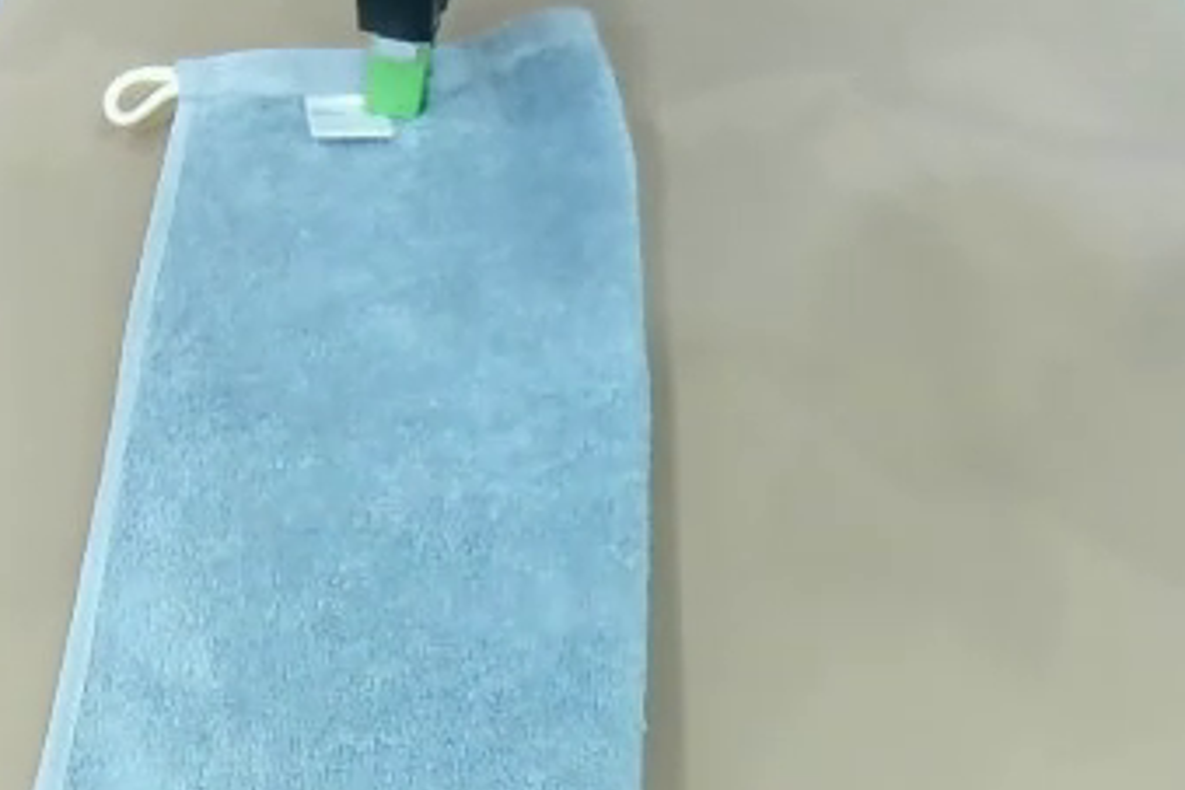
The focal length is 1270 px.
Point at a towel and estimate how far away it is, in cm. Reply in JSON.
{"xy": [361, 620], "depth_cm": 36.9}
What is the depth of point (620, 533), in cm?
38.2
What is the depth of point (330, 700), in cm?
35.6
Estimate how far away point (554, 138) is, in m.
0.471
